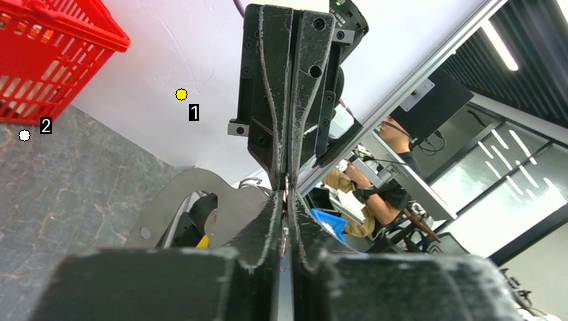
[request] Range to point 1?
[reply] About 73 centimeters
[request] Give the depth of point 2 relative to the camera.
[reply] About 51 centimeters
